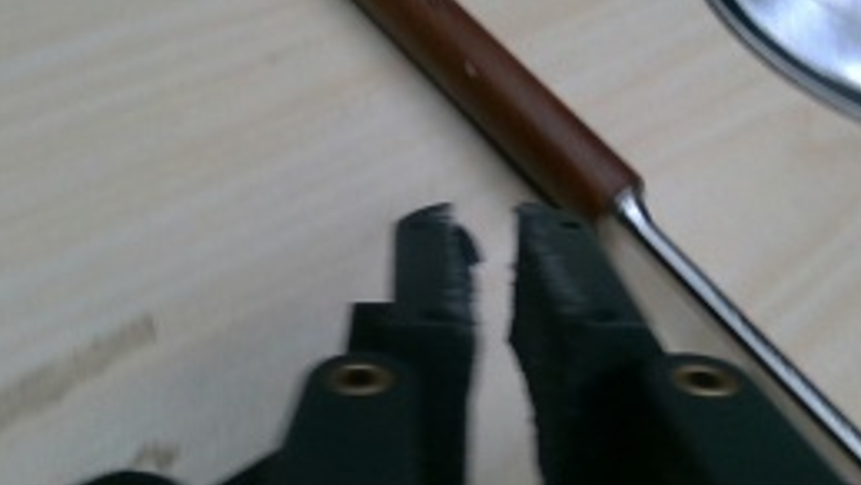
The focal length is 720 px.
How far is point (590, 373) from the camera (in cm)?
7.6
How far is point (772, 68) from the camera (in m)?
0.203
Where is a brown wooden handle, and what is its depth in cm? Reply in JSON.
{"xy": [533, 127], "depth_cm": 16.8}
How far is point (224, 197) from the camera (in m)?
0.166
